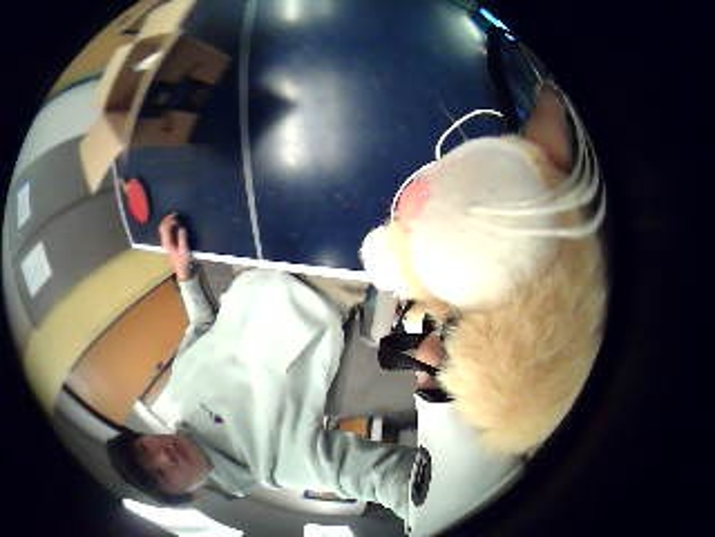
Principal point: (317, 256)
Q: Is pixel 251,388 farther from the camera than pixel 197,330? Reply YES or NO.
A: NO
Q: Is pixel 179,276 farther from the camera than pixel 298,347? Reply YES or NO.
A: YES
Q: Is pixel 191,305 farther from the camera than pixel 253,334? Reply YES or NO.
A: YES
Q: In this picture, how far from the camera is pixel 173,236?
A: 373 mm
